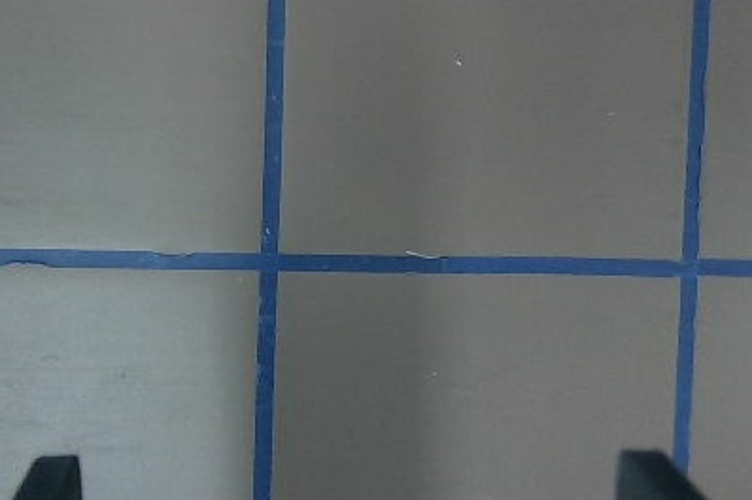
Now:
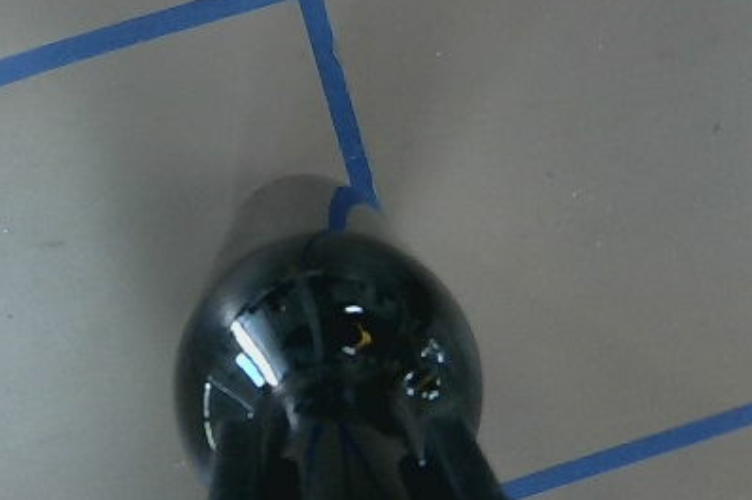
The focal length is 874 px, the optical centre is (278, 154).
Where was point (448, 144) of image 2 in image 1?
[749, 409]
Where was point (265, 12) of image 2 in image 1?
[657, 280]
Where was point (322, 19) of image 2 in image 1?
[693, 297]
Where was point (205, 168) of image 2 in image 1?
[581, 373]
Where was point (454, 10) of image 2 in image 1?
out of view
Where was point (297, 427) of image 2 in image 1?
out of view
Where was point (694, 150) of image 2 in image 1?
out of view
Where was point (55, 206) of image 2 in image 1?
[473, 367]
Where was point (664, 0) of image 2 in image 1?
out of view
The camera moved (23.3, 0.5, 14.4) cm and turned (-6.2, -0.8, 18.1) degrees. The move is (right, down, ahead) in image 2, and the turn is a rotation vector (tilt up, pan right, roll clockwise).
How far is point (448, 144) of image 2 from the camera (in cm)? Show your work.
In image 1: (749, 409)
Lens distortion: small
With the camera's turn undone = (749, 409) rotated by (6.2, 0.8, -18.1) degrees = (798, 154)
Parallax in x = 798 − 448 = 350 px
Pixels from centre = 798 − 278 = 520 px
Depth = (focal length × move right − pixels from centre × move ahead) / parallax = (874 × 23.3 − 520 × 14.4) / 350 = (20364.2 − 7488) / 350 = 12876.2 / 350 = 36.8 cm
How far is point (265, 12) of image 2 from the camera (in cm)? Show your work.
In image 1: (657, 280)
Lens distortion: small
With the camera's turn undone = (657, 280) rotated by (6.2, 0.8, -18.1) degrees = (676, 61)
Parallax in x = 676 − 265 = 411 px
Pixels from centre = 676 − 278 = 398 px
Depth = (focal length × move right − pixels from centre × move ahead) / parallax = (874 × 23.3 − 398 × 14.4) / 411 = (20364.2 − 5731.2) / 411 = 14633 / 411 = 35.6 cm
